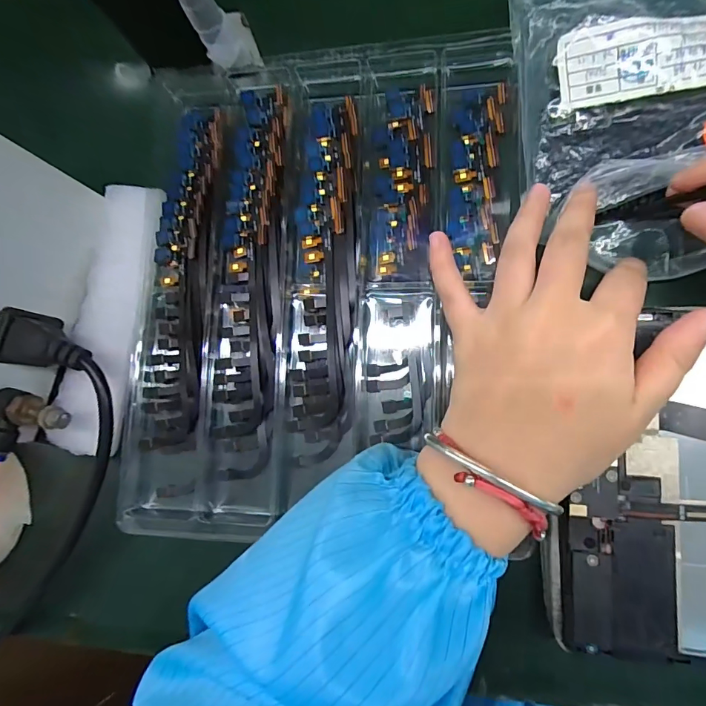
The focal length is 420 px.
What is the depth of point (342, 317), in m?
0.222
